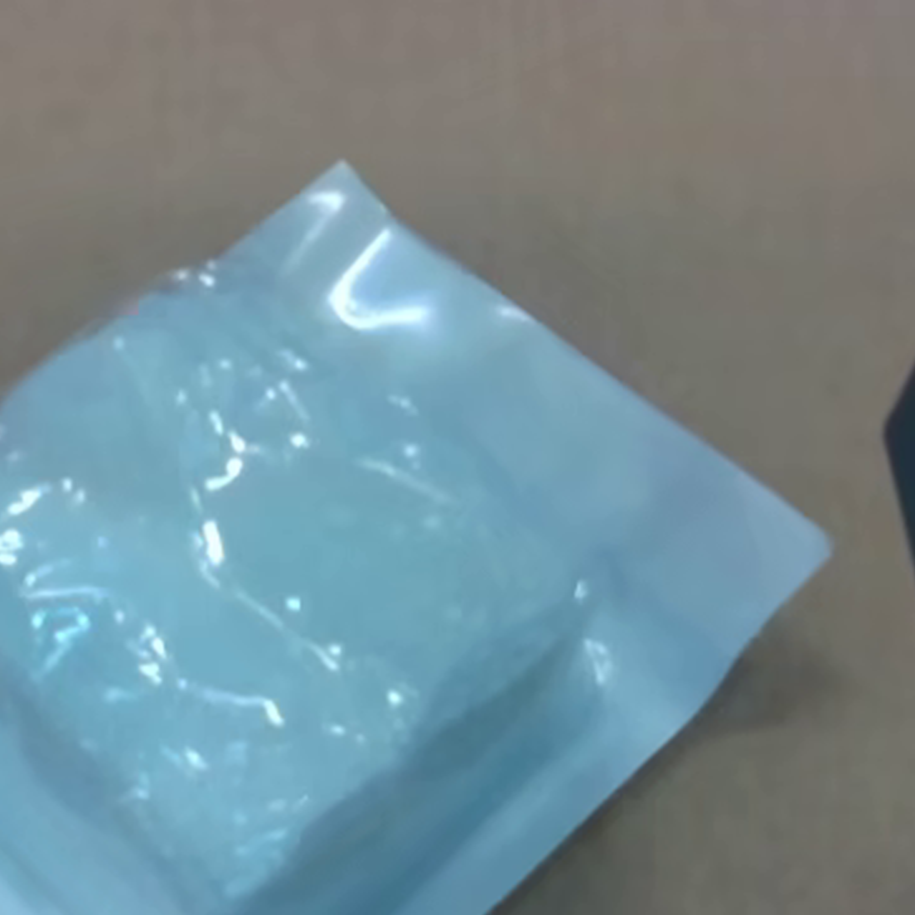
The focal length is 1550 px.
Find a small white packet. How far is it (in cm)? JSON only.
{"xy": [240, 649], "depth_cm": 12.1}
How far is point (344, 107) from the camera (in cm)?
19.1
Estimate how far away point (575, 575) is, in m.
0.131
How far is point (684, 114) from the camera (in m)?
0.194
